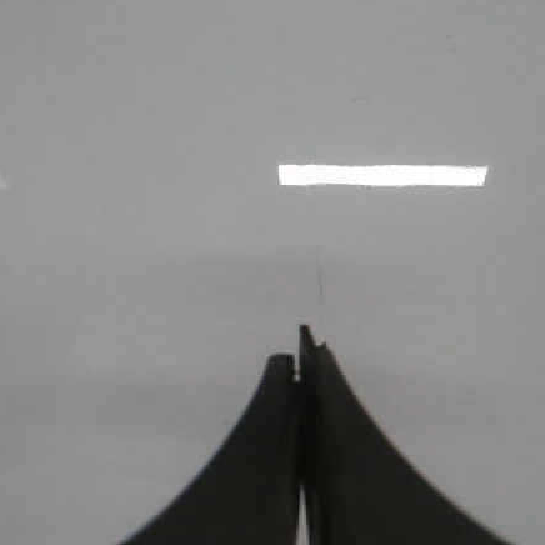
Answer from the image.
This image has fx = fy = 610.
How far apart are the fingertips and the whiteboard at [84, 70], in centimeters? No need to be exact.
26cm
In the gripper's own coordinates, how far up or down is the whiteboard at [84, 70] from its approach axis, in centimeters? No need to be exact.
up: 4cm
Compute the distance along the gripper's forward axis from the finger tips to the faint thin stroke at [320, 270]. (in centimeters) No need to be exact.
19cm
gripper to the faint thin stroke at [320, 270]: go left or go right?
right
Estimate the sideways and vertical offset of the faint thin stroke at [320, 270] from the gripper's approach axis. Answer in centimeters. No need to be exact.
right: 1cm, then down: 6cm
